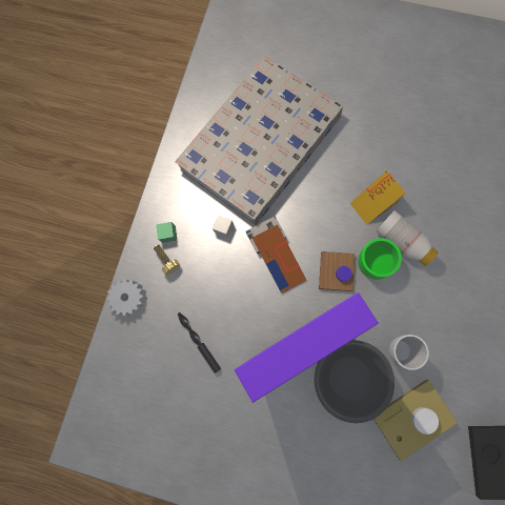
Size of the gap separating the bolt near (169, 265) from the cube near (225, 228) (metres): 0.07
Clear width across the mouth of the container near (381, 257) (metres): 0.05
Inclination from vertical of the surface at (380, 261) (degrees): 90
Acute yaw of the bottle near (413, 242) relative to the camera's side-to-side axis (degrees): 43
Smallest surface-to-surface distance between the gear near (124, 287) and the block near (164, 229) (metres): 0.08
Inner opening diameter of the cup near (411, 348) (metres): 0.04
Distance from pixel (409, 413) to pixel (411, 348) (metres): 0.09
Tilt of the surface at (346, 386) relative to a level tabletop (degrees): 0
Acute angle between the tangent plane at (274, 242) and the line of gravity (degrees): 78
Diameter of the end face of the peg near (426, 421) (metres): 0.03
